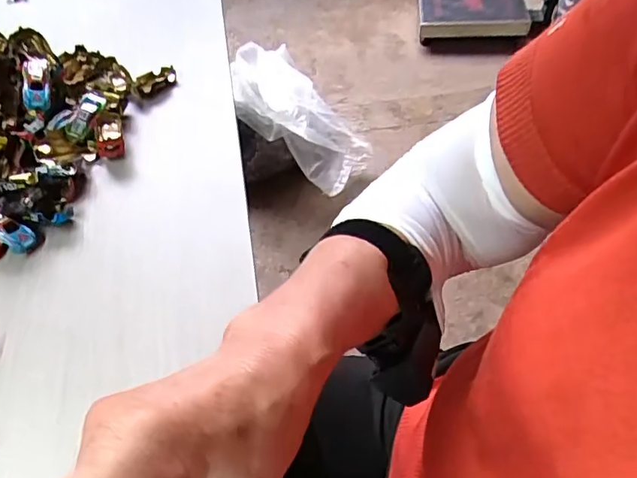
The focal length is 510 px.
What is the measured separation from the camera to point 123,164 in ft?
1.79

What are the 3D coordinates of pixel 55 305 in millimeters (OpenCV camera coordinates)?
(-228, 58, 431)

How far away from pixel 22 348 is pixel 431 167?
0.35 metres

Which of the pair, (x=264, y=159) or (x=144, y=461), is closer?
(x=144, y=461)

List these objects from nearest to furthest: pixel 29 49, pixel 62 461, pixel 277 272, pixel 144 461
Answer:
1. pixel 144 461
2. pixel 62 461
3. pixel 29 49
4. pixel 277 272

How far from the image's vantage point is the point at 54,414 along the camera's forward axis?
37.6cm

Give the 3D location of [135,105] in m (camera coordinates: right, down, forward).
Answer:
(-0.212, -0.152, 0.598)

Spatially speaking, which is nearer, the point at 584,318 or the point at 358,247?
the point at 584,318

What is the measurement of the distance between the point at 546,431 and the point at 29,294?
41.8 centimetres

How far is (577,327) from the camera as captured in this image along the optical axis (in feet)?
0.71

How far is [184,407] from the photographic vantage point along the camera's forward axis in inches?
6.77

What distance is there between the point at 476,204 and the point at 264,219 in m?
1.06

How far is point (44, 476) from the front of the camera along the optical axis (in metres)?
0.35

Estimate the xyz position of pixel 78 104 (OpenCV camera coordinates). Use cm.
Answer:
(-27.1, -15.0, 58.0)

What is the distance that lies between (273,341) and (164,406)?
0.06 meters

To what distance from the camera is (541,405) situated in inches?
8.67

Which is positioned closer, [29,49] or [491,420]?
[491,420]

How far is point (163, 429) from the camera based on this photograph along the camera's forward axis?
163 mm

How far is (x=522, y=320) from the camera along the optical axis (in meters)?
0.24

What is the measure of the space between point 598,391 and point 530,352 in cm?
3.4

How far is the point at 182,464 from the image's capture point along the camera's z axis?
0.17 meters

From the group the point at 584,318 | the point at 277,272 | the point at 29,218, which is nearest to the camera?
the point at 584,318
